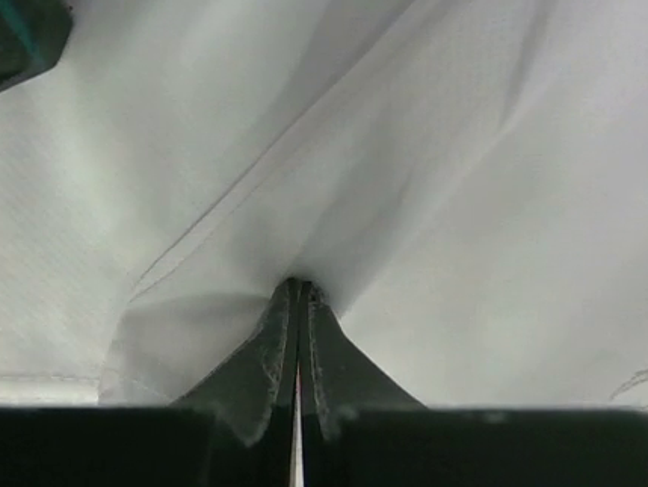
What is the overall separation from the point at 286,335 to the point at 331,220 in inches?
1.71

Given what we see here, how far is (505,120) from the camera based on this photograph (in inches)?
5.30

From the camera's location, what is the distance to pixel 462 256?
15.6cm

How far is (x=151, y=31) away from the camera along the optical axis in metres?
0.113

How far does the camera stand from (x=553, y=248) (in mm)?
160

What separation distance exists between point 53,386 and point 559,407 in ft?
0.509

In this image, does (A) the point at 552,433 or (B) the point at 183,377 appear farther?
(B) the point at 183,377

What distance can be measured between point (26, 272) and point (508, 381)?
141 millimetres

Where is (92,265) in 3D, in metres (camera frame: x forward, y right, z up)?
(0.141, -0.056, -0.005)

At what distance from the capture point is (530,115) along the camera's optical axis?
0.135 m

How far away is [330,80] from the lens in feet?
0.409

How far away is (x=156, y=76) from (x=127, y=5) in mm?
15

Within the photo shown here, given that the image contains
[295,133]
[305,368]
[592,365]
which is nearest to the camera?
[305,368]

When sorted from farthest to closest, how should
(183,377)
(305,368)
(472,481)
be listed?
(183,377) > (305,368) > (472,481)

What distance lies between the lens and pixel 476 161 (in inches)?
5.49

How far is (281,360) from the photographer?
93mm

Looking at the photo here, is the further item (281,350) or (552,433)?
(281,350)

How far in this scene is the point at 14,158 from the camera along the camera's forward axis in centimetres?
12.3

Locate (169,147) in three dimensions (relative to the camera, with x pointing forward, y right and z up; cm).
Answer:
(12.7, -3.4, 2.1)

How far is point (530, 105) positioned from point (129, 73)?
0.088 meters

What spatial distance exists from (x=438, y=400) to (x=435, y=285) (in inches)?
1.82

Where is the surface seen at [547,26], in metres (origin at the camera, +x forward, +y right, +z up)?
(0.124, 0.048, 0.046)

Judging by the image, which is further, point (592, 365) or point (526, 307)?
point (592, 365)
